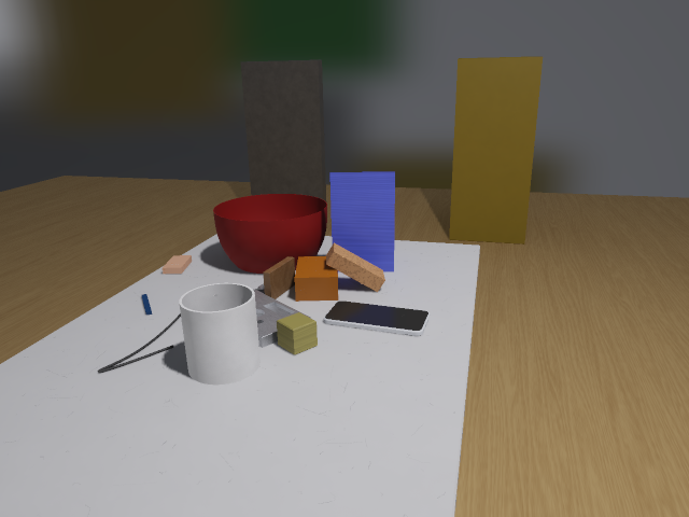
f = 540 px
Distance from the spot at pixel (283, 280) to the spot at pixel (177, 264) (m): 0.245
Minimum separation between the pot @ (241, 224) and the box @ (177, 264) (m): 0.071
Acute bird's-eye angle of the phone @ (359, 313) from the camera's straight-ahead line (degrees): 71
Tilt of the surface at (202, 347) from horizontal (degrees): 90
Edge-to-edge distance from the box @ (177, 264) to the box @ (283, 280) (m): 0.214
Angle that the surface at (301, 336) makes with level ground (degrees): 90
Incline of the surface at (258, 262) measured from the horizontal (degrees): 64
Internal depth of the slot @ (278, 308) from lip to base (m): 0.006
